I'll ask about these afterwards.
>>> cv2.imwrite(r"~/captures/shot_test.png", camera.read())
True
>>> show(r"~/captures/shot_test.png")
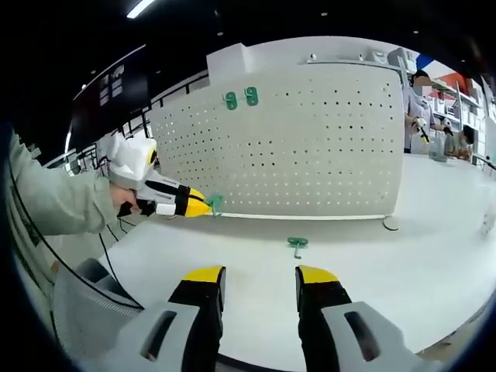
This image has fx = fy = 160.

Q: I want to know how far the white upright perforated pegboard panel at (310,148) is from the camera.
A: 335 millimetres
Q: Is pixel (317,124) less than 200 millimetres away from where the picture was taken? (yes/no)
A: no
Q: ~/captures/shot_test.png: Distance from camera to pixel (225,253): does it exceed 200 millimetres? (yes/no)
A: yes
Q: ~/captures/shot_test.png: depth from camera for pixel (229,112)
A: 352 millimetres
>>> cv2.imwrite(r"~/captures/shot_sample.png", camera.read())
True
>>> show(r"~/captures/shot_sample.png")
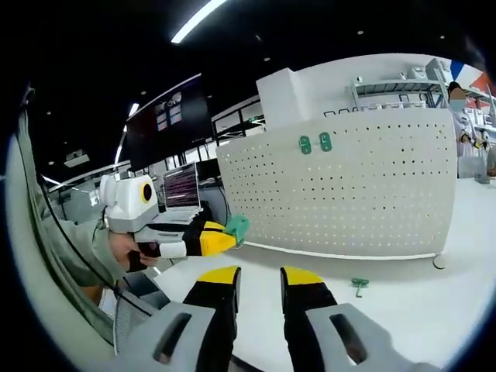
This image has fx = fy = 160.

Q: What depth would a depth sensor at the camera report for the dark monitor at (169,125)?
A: 673 millimetres
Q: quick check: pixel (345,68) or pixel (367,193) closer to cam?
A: pixel (367,193)
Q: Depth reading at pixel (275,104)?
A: 2648 millimetres
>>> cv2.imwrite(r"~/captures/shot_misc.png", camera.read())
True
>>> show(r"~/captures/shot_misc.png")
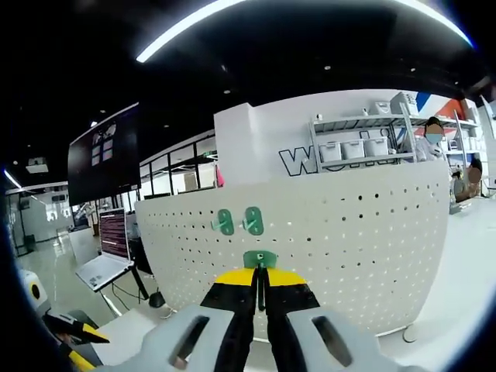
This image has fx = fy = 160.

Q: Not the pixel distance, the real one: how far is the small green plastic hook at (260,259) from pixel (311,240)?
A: 129 millimetres
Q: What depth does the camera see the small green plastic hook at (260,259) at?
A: 114 millimetres
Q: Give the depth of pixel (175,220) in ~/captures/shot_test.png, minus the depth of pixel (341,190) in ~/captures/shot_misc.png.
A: 309 millimetres
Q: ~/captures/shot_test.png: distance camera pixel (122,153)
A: 158 millimetres
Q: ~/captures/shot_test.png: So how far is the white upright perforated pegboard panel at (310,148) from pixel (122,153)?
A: 345 millimetres
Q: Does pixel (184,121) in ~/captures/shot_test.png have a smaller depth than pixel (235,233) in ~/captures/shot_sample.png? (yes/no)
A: no
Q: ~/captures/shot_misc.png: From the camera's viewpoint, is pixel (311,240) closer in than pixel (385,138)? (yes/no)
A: yes
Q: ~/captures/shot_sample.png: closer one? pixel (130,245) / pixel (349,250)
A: pixel (130,245)
